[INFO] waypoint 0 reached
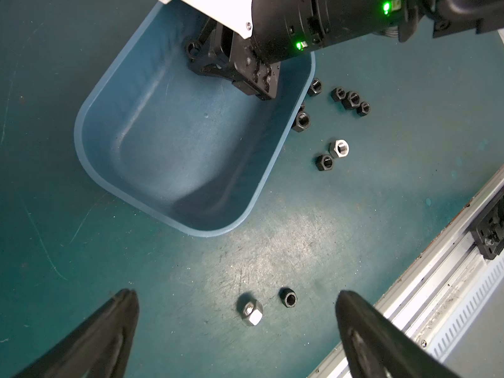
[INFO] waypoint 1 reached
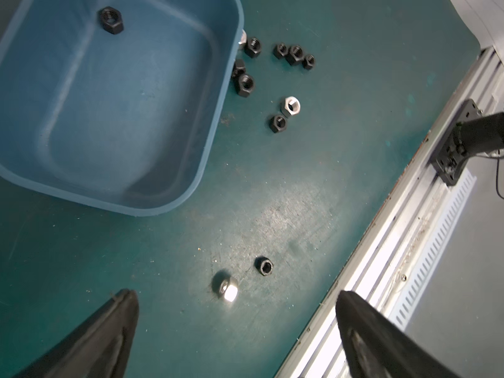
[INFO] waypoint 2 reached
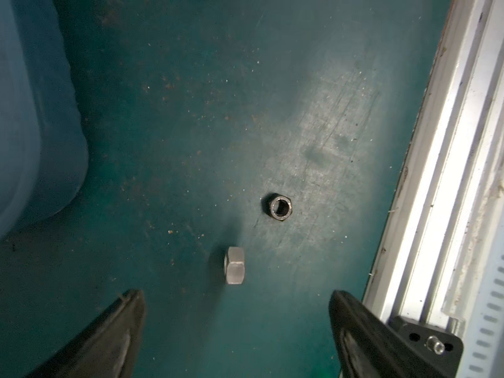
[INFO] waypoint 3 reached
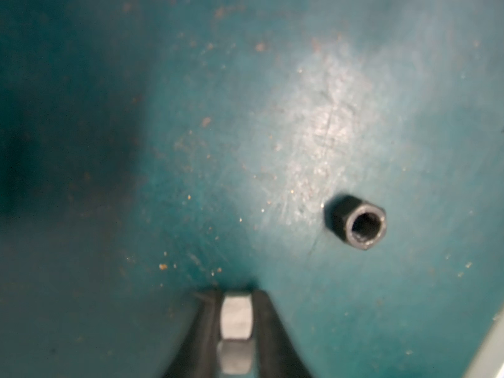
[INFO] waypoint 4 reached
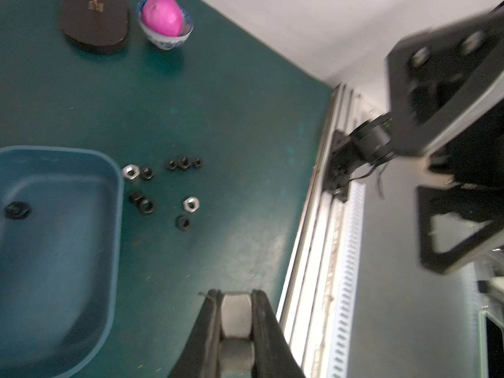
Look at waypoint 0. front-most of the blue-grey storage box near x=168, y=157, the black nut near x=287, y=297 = The blue-grey storage box.
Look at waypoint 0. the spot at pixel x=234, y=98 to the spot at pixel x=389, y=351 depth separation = 197 millimetres.
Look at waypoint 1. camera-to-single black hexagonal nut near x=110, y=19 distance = 215 millimetres.
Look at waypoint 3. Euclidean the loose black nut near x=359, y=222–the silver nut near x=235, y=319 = 63 millimetres.
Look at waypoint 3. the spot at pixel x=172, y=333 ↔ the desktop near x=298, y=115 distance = 105 millimetres.
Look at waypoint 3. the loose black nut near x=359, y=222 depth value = 94 millimetres.
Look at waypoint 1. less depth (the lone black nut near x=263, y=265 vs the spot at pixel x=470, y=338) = The lone black nut near x=263, y=265.
